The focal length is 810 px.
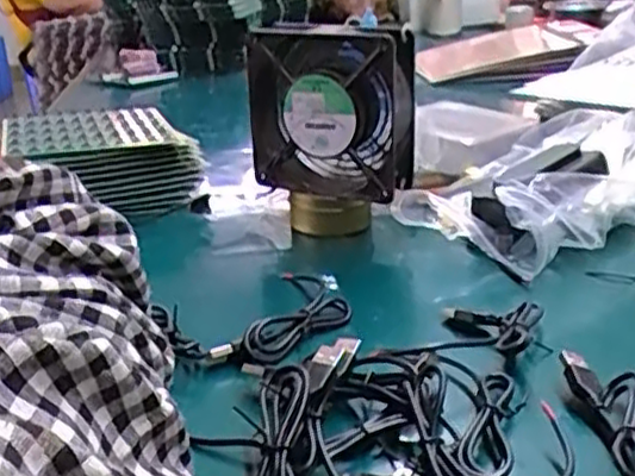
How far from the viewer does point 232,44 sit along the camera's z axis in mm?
1352

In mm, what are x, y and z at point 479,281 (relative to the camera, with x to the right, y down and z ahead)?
(114, 31, 567)

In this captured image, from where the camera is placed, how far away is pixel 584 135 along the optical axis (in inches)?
26.92

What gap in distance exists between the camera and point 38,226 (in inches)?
11.75

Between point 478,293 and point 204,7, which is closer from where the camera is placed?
point 478,293

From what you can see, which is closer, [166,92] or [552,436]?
[552,436]

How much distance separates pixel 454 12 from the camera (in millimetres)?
1636

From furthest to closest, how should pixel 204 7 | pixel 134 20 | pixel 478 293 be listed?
pixel 134 20
pixel 204 7
pixel 478 293

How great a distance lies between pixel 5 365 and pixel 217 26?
1202 millimetres

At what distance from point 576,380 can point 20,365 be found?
260 millimetres

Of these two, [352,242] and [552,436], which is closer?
[552,436]

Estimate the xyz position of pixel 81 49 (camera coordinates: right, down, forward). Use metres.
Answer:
(-0.758, -0.607, 2.591)

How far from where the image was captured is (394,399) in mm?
373

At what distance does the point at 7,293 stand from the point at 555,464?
9.08 inches

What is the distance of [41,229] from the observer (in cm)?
29.8

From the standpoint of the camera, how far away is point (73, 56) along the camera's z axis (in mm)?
2616

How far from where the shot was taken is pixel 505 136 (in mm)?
708

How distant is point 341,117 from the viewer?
582mm

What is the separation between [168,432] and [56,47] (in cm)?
255.8

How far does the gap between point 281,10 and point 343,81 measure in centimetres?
113.1

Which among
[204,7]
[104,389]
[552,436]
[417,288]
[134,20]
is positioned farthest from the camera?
[134,20]

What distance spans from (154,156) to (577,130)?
36.8cm

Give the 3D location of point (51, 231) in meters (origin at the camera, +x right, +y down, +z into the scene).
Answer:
(-0.099, -0.002, 0.299)
